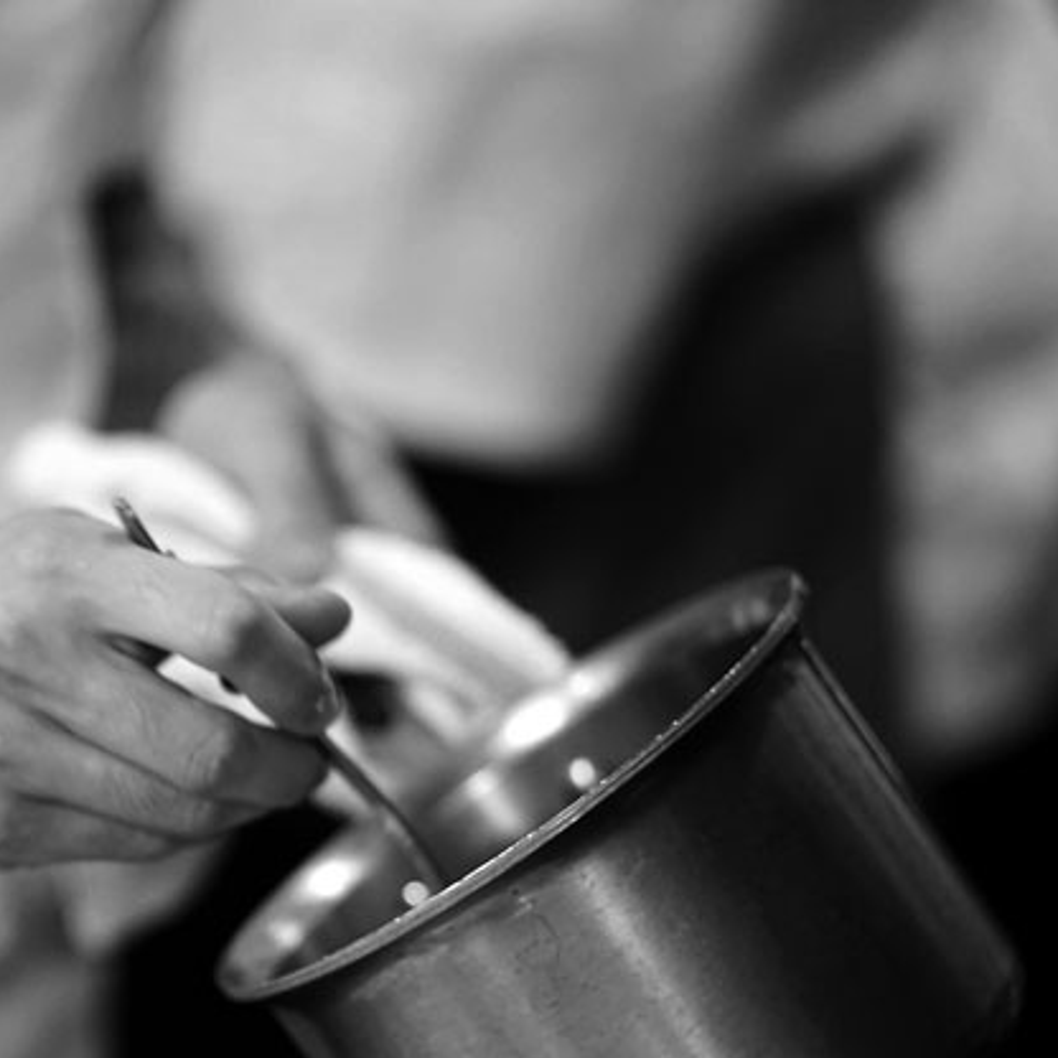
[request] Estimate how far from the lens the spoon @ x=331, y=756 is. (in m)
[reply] 0.903
